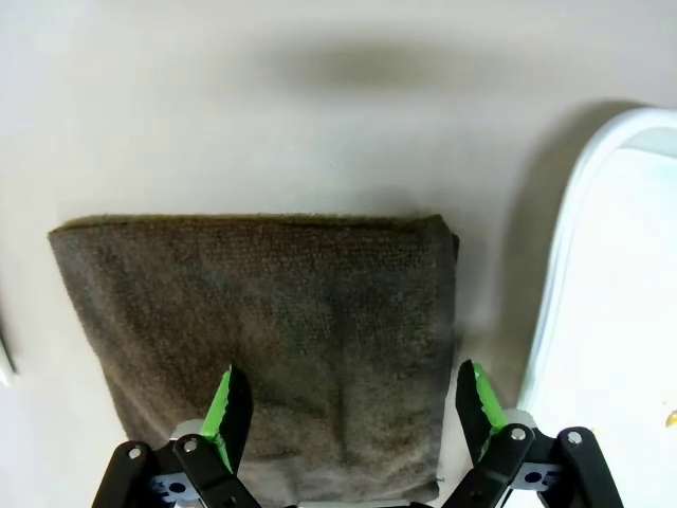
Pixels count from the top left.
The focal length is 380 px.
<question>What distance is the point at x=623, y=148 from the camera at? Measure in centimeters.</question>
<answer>11.4 centimeters</answer>
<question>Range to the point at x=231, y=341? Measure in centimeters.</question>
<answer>14.7 centimeters</answer>
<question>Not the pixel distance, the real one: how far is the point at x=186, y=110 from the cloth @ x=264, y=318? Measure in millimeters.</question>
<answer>83 millimeters</answer>
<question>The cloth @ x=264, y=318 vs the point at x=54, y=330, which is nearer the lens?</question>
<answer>the cloth @ x=264, y=318</answer>
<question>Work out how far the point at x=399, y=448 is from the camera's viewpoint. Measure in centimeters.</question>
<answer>16.0 centimeters</answer>
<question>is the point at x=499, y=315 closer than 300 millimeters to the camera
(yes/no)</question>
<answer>yes</answer>
